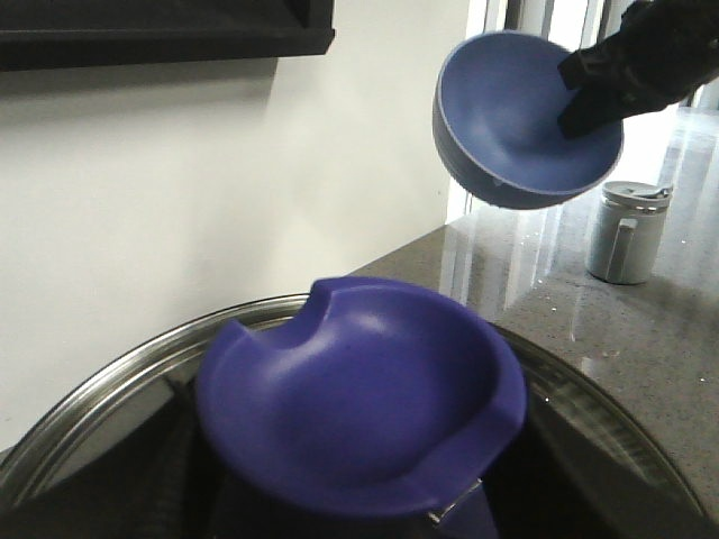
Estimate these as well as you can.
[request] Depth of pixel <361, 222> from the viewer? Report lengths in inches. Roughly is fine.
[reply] around 29 inches
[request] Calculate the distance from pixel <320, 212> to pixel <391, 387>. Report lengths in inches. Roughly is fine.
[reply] around 23 inches
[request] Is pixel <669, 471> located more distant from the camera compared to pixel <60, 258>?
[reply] no
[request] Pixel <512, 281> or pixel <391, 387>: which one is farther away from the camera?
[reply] pixel <512, 281>
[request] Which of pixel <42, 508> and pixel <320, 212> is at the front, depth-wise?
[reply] pixel <42, 508>
